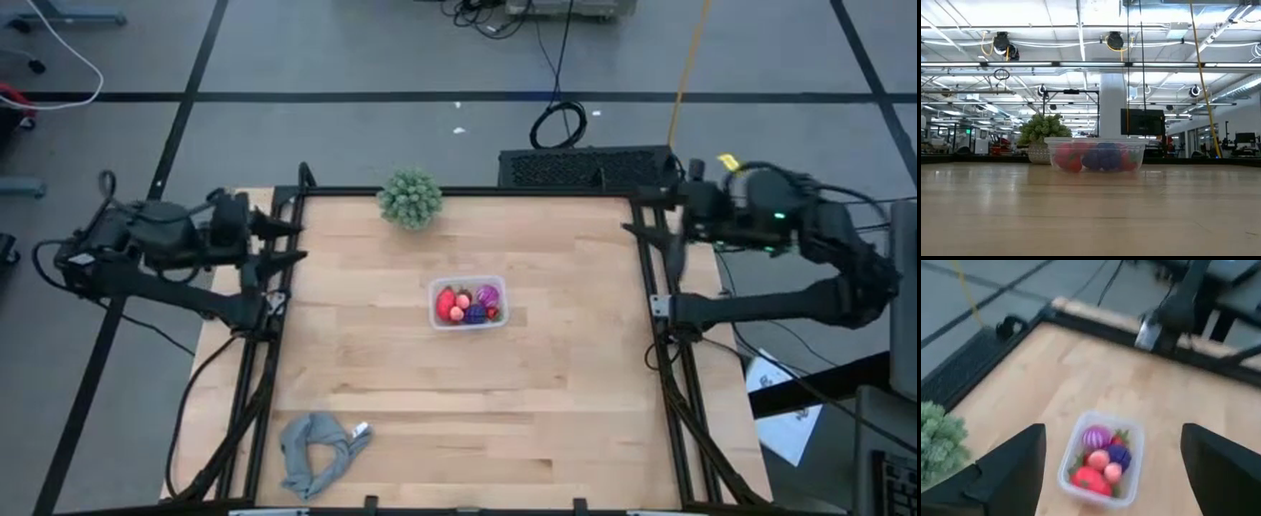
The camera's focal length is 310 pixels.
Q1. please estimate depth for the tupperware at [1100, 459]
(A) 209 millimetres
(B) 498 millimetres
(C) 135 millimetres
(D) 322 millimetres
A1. B

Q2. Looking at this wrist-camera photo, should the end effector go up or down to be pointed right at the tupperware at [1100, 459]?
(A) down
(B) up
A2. A

